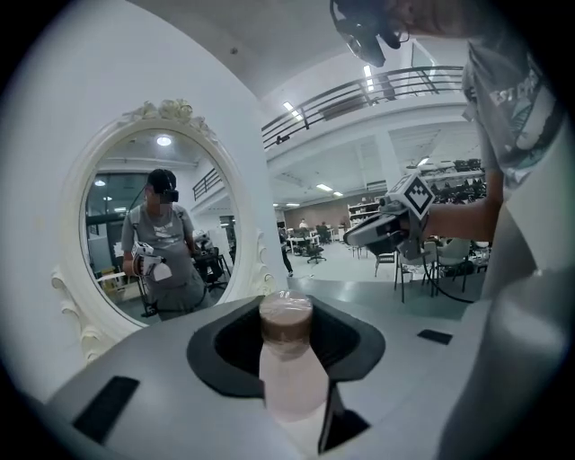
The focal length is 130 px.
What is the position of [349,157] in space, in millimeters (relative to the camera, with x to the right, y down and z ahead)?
(1374, -1547, 2520)

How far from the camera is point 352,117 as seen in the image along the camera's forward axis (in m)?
1.564

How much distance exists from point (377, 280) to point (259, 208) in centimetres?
273.6

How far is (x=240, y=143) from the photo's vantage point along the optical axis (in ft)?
1.636

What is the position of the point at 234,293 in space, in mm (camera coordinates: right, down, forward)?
(-161, 200, 393)

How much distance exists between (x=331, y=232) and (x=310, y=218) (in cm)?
87.2

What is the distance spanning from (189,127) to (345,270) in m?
3.524

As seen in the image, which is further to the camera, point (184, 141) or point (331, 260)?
point (331, 260)

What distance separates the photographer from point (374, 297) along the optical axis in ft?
5.337

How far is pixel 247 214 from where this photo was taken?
0.482m

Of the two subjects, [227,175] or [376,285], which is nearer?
[227,175]

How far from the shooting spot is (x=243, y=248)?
44.8 centimetres

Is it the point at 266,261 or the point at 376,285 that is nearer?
the point at 266,261

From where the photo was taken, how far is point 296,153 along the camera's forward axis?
229.5cm

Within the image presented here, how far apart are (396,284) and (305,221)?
3454mm

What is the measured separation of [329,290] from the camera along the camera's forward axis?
2210 mm

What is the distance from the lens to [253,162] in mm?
568

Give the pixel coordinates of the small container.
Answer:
(287, 360)
